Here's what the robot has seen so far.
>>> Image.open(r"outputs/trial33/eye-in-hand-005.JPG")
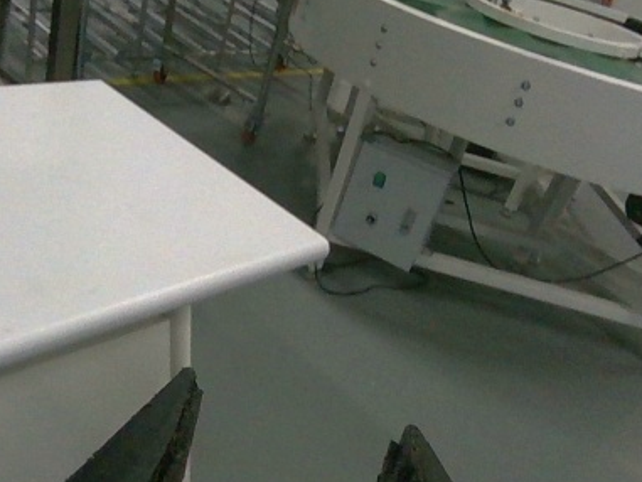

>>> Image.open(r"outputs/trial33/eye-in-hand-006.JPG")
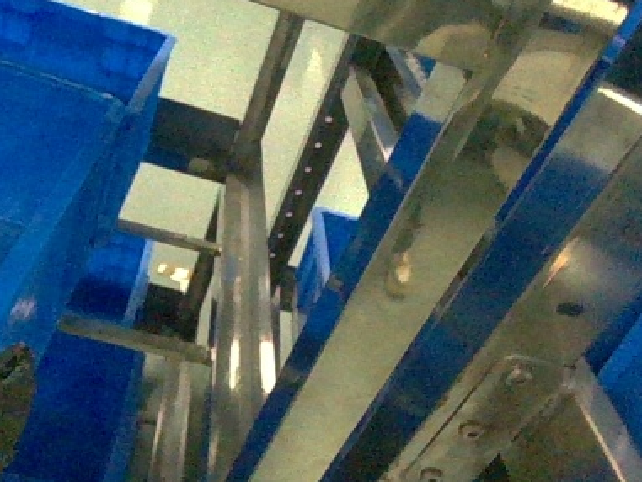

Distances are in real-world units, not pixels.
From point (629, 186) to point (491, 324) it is 9.3 centimeters.
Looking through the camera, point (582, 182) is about 29.4 centimeters away.
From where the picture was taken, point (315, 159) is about 99.1 centimeters away.
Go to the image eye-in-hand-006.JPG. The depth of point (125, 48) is 96.0 centimeters.
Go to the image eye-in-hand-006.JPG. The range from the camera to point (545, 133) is 23.6 centimeters.
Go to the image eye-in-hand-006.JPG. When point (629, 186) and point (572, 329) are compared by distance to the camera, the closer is point (629, 186).
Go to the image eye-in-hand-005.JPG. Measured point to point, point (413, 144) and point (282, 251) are 126.5 centimeters apart.
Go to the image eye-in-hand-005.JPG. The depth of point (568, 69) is 154.8 centimeters.
